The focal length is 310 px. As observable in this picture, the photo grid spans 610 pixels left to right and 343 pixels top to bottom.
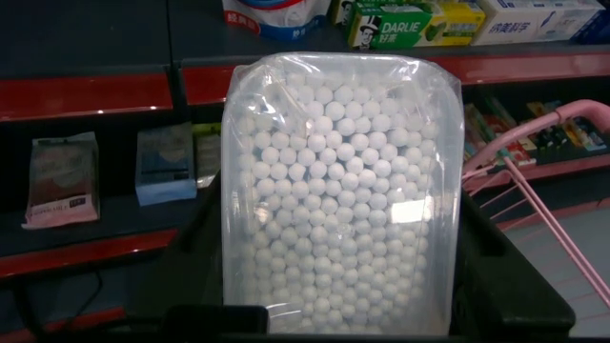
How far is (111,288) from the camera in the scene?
0.944 metres

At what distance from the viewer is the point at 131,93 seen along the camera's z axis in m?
0.327

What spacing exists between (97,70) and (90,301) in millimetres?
879

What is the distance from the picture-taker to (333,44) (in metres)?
0.399

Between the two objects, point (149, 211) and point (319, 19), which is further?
point (149, 211)

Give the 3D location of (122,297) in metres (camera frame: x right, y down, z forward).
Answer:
(-0.542, 0.378, 0.924)

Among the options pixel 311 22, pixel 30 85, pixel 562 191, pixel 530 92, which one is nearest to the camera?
pixel 30 85

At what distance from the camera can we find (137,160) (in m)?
0.681

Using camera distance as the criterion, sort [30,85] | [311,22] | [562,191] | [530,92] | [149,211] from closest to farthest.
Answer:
[30,85], [311,22], [149,211], [530,92], [562,191]

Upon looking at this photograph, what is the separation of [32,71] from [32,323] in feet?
2.909

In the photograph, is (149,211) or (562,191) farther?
(562,191)

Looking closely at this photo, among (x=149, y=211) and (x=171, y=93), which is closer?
(x=171, y=93)

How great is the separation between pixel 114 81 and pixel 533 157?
3.592 ft

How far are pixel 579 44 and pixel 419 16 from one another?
1.075 ft

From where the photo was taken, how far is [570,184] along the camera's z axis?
1.433 meters

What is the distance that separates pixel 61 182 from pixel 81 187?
0.042m

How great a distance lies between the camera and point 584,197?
1448mm

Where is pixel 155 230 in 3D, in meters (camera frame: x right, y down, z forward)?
(-0.317, 0.126, 0.664)

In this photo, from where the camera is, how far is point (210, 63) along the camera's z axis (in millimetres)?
342

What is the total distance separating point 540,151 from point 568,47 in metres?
0.582

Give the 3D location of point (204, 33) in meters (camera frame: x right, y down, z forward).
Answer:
(-0.118, -0.162, 0.368)

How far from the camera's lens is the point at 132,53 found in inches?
13.15

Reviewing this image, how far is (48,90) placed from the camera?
12.05 inches
